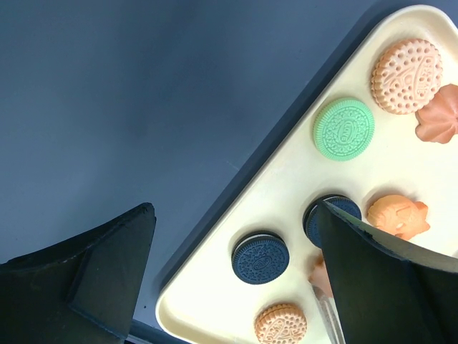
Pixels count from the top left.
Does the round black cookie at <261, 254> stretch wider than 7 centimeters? No.
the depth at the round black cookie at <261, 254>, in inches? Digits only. 8.5
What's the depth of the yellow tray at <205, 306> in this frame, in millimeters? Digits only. 243
